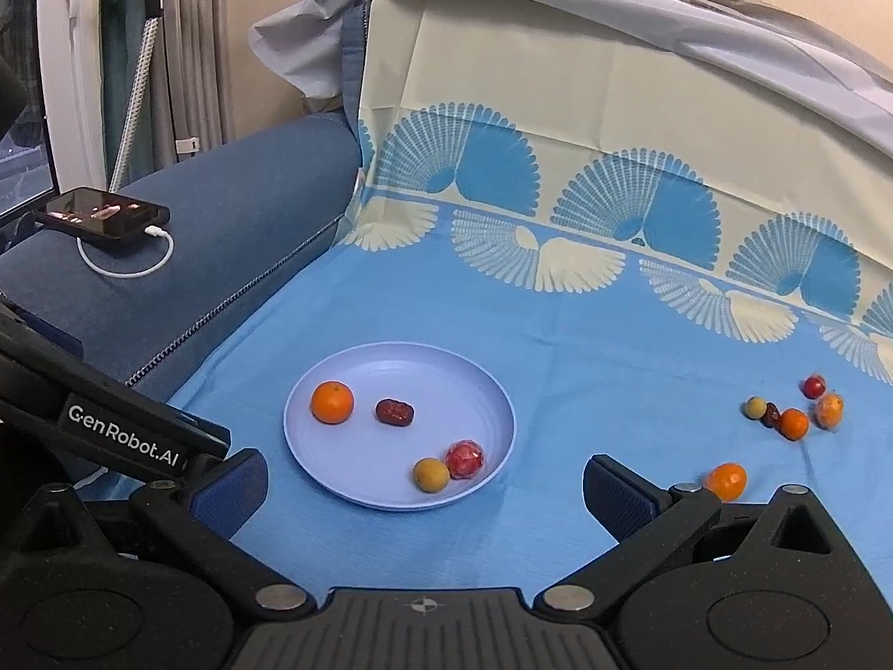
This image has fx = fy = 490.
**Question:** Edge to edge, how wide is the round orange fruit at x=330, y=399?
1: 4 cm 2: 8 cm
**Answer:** 1

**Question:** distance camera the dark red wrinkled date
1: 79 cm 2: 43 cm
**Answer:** 2

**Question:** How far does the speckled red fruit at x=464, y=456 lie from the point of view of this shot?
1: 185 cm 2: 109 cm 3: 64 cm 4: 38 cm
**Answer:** 4

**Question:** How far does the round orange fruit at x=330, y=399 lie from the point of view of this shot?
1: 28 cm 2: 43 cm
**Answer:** 2

